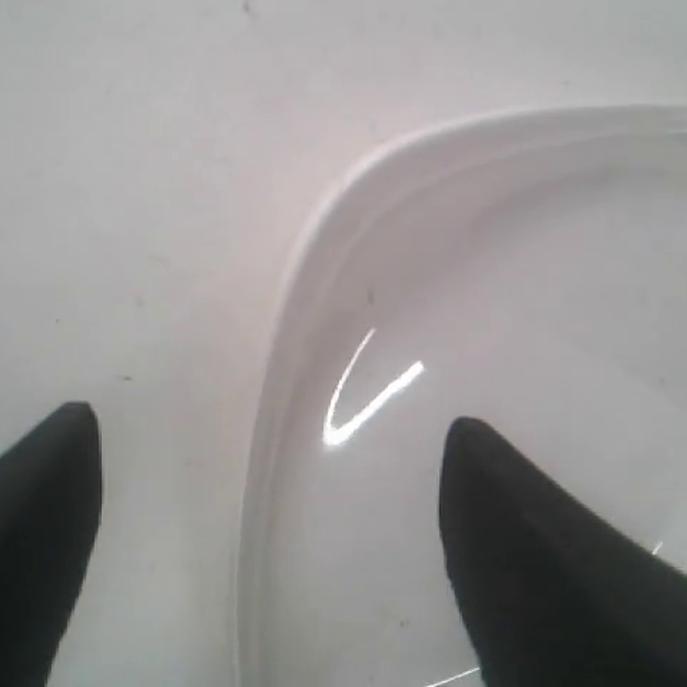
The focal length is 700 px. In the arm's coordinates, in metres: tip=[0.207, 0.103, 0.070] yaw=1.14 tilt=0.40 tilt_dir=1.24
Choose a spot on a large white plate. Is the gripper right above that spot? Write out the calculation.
Large white plate: pixel (515, 317)
Where the gripper would land: (173, 357)
Gap right in the image: about 0.110 m
Gap up in the image: about -0.001 m
Image right, in the arm's axes = (cos(yaw), sin(yaw)) = (cos(1.14), sin(1.14)) = (0.418, 0.909)
Image up, in the arm's axes = (-sin(yaw), cos(yaw)) = (-0.909, 0.418)
Move = gap right * image right + gap up * image up = 0.110 * (0.418, 0.909) + (-0.001) * (-0.909, 0.418) = (0.047, 0.100) m
Target = tip + move = (0.207, 0.103) + (0.047, 0.100) = (0.254, 0.203) m
Length of the move = sqrt(0.047^2 + 0.100^2) = 0.110 m
Lined up (within 0.02 m)? 0.110 >= 0.02, so no
